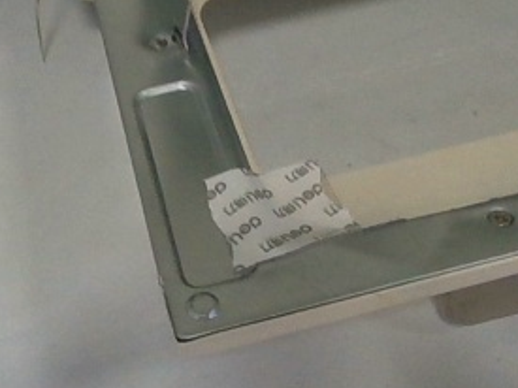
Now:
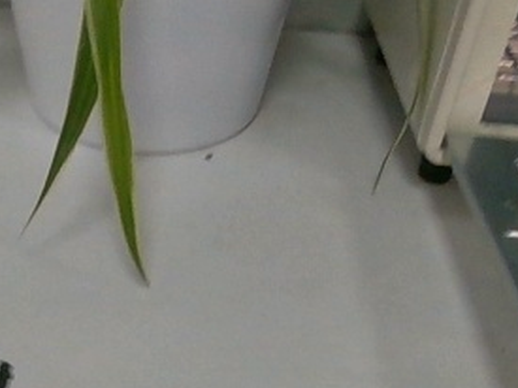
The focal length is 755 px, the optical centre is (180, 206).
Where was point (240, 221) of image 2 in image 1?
out of view
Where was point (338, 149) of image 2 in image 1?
[6, 6]
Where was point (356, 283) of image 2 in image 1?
[12, 200]
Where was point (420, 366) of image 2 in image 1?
[85, 298]
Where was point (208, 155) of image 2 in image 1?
out of view
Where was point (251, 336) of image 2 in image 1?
out of view
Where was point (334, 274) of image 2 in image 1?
out of view
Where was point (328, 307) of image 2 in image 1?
out of view
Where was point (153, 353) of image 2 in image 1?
out of view
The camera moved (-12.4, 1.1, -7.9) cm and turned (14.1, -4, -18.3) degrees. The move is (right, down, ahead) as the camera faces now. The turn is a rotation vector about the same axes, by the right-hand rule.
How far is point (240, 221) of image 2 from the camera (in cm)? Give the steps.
Match in image 1: out of view, so can't triangulate
Depth by eye ≈ 36.4 cm
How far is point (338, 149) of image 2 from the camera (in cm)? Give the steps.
Match in image 1: (6, 6)
Lens distortion: small
Without the rotation = (6, 6) rotated by (-14.1, 4, 18.3) degrees = (105, 161)
Disparity in x = 105 - 338 = -233 px
Pixels from centre = 105 - 180 = -75 px
Depth = (focal length · move right - pixels from centre · move ahead) / disparity = (755 · (-12.4) - (-75) · (-7.9)) / (-233) = (-9362 - 592.5) / (-233) = -9954.5 / (-233) = 42.7 cm
